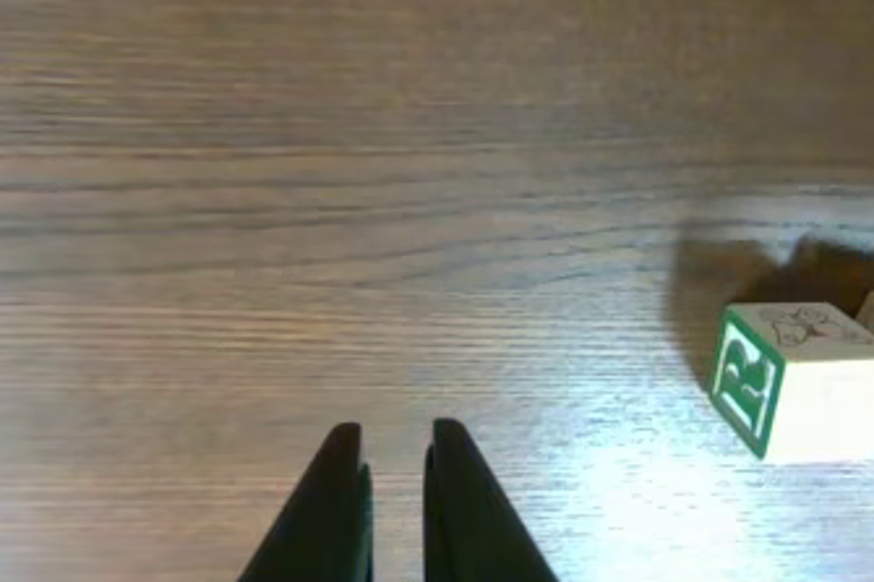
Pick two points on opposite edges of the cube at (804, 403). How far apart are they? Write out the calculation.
Actual size: about 4.0 cm
Edges: (804, 304), (804, 460)
Size in pixels = 460 - 304 = 156 px
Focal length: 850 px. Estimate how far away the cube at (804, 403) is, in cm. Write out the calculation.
Depth = focal length * actual size / size in pixels = 850 * 4.0 / 156 = 21.8 cm
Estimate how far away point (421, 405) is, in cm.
22.4
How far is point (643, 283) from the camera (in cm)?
22.2
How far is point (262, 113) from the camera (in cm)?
19.3
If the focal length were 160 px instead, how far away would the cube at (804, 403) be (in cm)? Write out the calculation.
Depth = focal length * actual size / size in pixels = 160 * 4.0 / 156 = 4.1 cm
